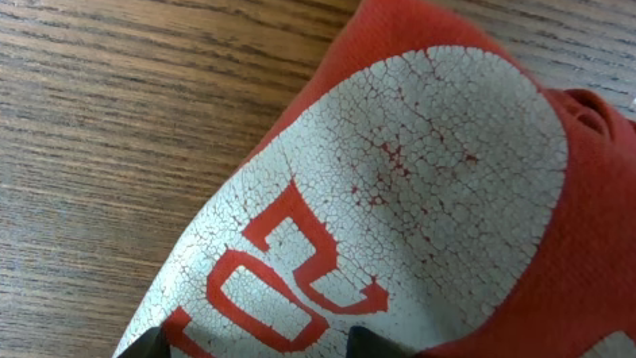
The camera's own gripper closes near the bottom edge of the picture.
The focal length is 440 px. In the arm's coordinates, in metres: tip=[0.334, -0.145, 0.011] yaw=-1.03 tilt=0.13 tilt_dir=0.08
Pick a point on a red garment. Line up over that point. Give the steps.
Red garment: at (451, 211)
Spot straight below the gripper: (256, 349)
Error right in the picture: about 0.034 m
Error up in the picture: about 0.035 m
Picture right, in the arm's axes = (cos(yaw), sin(yaw)) = (cos(-1.03), sin(-1.03)) = (0.515, -0.857)
Picture up, in the arm's axes = (-sin(yaw), cos(yaw)) = (0.857, 0.515)
Move = error right * picture right + error up * picture up = 0.034 * (0.515, -0.857) + 0.035 * (0.857, 0.515) = (0.048, -0.011) m
Target = tip + move = (0.334, -0.145) + (0.048, -0.011) = (0.382, -0.156) m
Distance to move = sqrt(0.048^2 + (-0.011)^2) = 0.049 m
Lined up already (within 0.02 m)? 0.049 >= 0.02, so no
